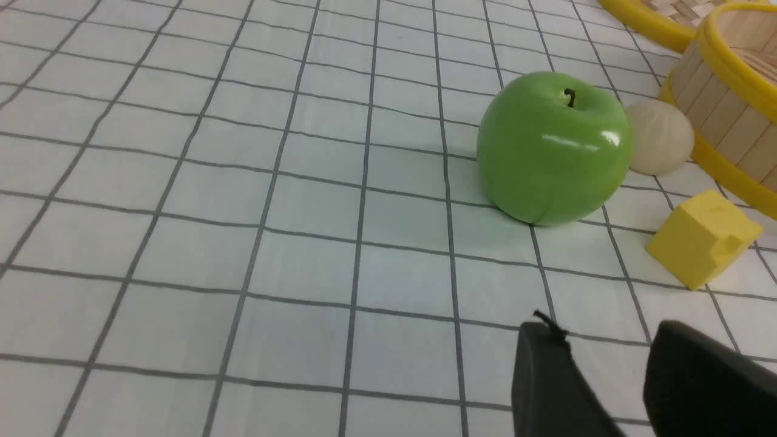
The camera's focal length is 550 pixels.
How wide is the yellow foam cube where the fingers would close on it?
(1) 5 centimetres
(2) 2 centimetres
Answer:
1
What depth would a depth sensor at the camera report for the green apple?
(1) 26 centimetres
(2) 51 centimetres
Answer:
1
The green apple at pixel <554, 134> is how far from the basket at pixel <719, 87>?
(1) 18 centimetres
(2) 4 centimetres
(3) 9 centimetres
Answer:
1
The green apple: how wide?
(1) 8 centimetres
(2) 4 centimetres
Answer:
1
Guess how far the basket at pixel <719, 87> is from the lens.
(1) 36 centimetres
(2) 24 centimetres
Answer:
1
